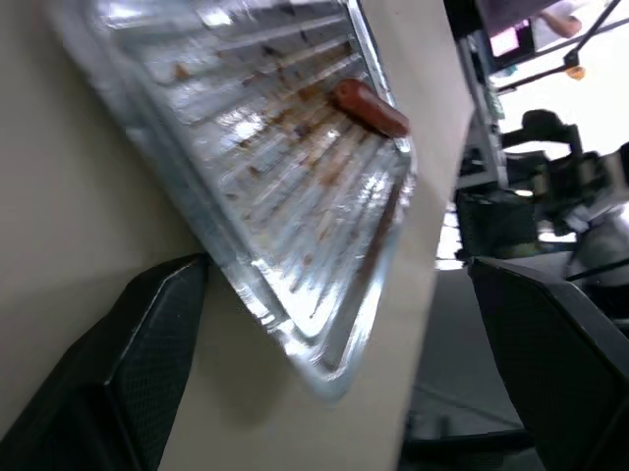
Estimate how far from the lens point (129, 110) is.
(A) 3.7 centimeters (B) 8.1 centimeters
B
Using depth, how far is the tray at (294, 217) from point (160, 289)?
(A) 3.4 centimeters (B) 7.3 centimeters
B
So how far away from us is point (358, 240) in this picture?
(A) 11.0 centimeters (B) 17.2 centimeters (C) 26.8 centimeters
B
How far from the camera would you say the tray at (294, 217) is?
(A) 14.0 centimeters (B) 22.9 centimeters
A
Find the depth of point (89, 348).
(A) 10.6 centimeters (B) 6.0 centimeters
B
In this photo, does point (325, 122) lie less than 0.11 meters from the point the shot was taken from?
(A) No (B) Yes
A
